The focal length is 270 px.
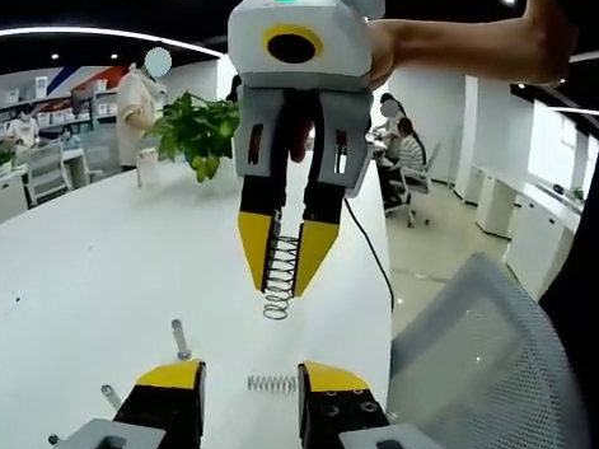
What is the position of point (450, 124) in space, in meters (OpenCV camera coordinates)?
(3.116, -2.021, 4.529)

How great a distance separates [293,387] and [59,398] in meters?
0.276

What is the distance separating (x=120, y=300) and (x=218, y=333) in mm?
174

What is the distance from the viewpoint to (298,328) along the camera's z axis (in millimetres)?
342

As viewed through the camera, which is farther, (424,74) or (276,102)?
(424,74)

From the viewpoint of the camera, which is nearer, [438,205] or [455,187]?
[438,205]

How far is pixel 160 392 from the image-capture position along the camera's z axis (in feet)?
0.212

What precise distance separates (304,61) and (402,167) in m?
2.830

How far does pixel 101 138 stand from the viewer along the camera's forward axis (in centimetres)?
203.1

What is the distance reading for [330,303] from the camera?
15.64 inches

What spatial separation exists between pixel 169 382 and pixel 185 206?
0.717 meters

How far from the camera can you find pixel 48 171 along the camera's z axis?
6.085 ft

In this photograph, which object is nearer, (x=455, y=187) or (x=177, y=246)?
(x=177, y=246)

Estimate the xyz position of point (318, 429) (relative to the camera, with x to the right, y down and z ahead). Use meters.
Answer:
(0.008, 0.058, 0.060)

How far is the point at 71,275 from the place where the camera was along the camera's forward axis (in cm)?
36.4

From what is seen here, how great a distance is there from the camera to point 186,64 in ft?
17.884

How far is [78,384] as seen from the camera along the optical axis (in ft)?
0.608
